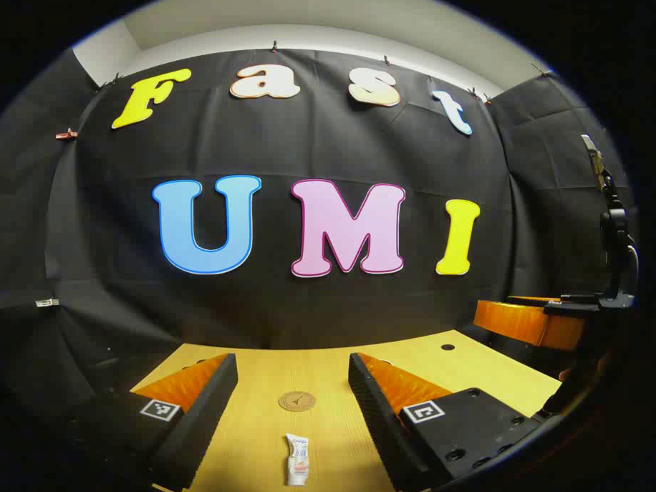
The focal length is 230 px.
The distance between the lens and the point at (276, 151) is 61.9 centimeters.
The photo places the point at (309, 358) at a depth of 64.5 centimeters.
The distance from the point at (123, 344) to the point at (361, 187) is 101.1 centimeters.
The range from the camera to the point at (296, 269) is 65.2 centimeters.
Going straight from the point at (170, 174) to the point at (276, 151) covers 33.9 centimeters.
The vector from the point at (309, 358) to the point at (201, 340) has a length of 36.6 centimeters.
The distance between the lens and the point at (361, 187) is 67.6 centimeters.
The depth of the point at (123, 344) is 48.3 centimeters.
